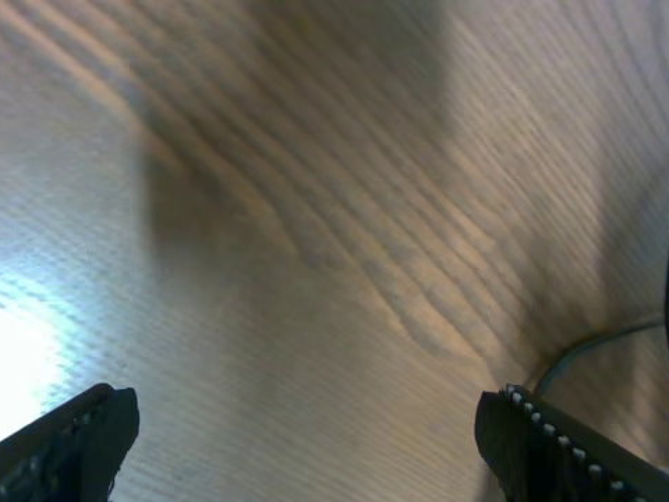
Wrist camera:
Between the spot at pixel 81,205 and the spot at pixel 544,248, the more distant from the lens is the spot at pixel 544,248.
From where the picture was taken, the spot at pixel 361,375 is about 9 inches away.
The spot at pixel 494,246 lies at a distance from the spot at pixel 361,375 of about 4 inches.
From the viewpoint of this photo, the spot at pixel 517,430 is 4 inches away.
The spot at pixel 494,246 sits 10 inches from the camera.
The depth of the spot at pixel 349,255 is 9 inches.
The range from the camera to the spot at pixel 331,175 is 8 inches.
